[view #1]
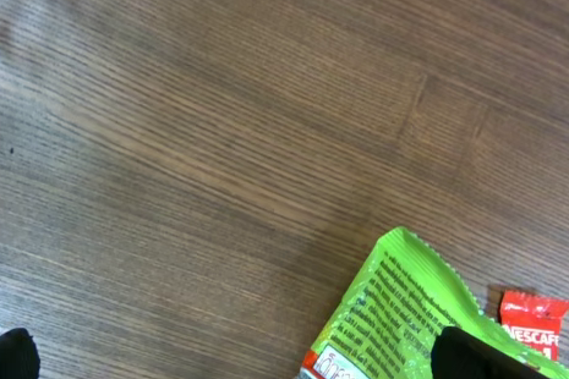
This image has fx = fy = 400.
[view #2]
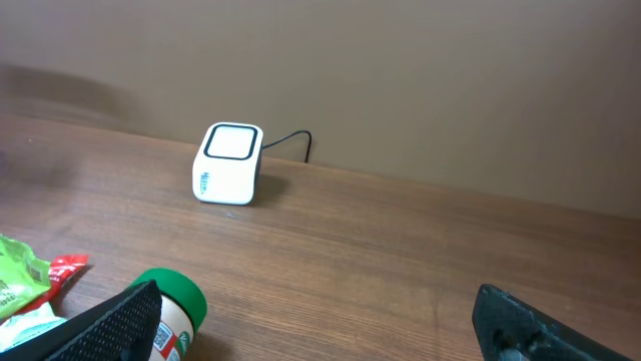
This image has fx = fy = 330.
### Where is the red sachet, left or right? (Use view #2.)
left

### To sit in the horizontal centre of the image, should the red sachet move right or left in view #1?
left

